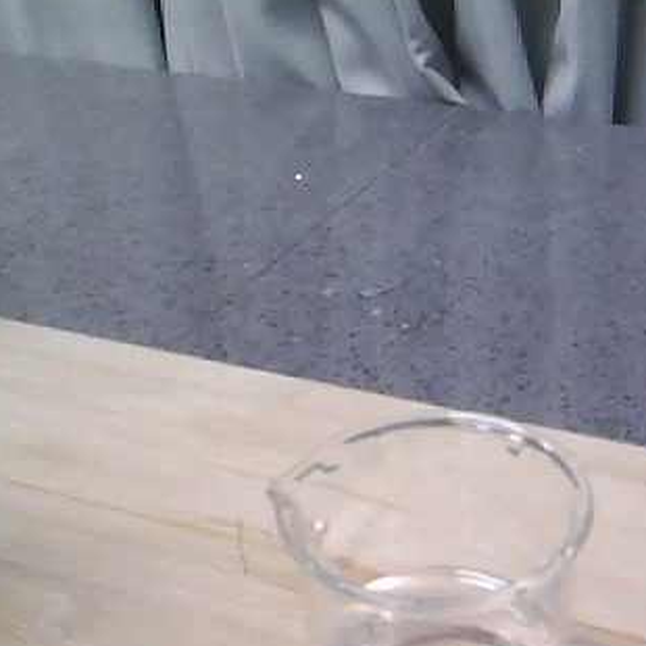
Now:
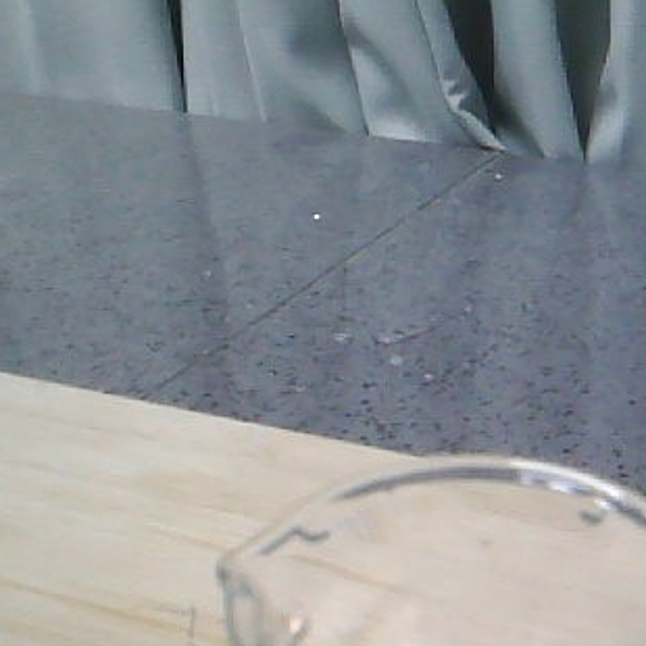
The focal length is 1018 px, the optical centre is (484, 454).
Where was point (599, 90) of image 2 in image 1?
[552, 45]
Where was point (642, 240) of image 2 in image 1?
[591, 193]
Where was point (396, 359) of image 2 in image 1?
[377, 310]
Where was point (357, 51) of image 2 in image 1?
[327, 10]
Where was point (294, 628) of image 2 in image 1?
[319, 527]
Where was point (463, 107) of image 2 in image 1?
[428, 65]
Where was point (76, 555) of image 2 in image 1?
[138, 482]
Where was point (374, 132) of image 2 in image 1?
[345, 88]
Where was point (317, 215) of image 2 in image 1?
[299, 175]
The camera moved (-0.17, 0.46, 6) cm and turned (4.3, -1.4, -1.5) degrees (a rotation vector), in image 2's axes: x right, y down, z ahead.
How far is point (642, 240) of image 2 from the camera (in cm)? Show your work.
In image 1: (591, 193)
Lens distortion: small
With the camera's turn undone = (591, 193) rotated by (-4.3, 1.4, 1.5) degrees = (620, 276)
Disparity in y = 276 - 240 = 36 px
Pixels from centre = 276 - 454 = -178 px
Depth = (focal length × move down - pixels from centre × move ahead) / disparity = (1018 × 0.46 - (-178) × 6) / 36 = (468.28 - (-1068)) / 36 = 1536.28 / 36 = 42.7 cm
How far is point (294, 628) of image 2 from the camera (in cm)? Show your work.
In image 1: (319, 527)
Lens distortion: small
With the camera's turn undone = (319, 527) rotated by (-4.3, 1.4, 1.5) degrees = (340, 600)
Disparity in x = 340 - 294 = 46 px
Pixels from centre = 340 - 484 = -144 px
Depth = (focal length × move right - pixels from centre × move ahead) / disparity = (1018 × (-0.17) - (-144) × 6) / 46 = (-173.06 - (-864)) / 46 = 690.94 / 46 = 15.0 cm
